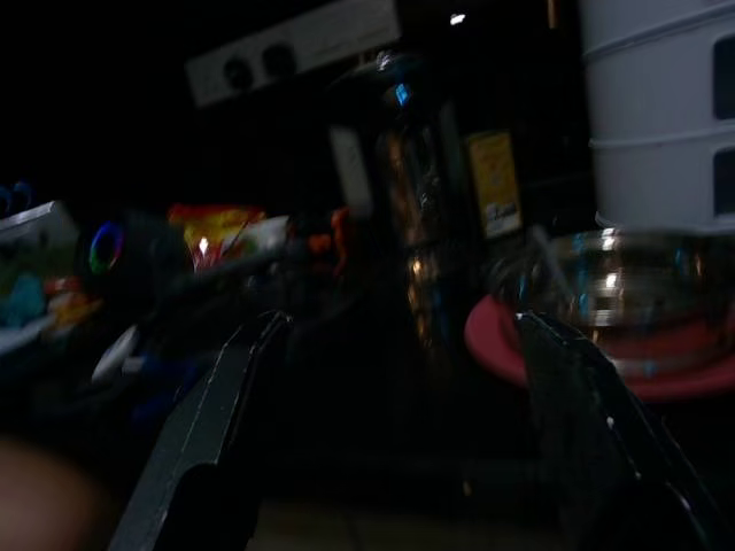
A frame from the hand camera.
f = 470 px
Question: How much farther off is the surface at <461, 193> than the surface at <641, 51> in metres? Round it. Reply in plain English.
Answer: By about 0.12 m.

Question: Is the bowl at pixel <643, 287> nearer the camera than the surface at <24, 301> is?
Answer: Yep.

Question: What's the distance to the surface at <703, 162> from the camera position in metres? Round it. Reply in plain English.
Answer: The camera is 0.45 m from the surface at <703, 162>.

